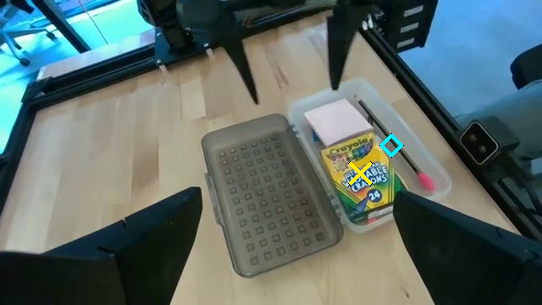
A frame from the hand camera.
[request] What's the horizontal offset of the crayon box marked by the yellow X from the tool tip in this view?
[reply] Right: 9.2 cm
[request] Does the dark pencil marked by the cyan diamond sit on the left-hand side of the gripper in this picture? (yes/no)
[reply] No
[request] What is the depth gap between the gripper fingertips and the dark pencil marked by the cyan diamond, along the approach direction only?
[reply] 27.9 cm
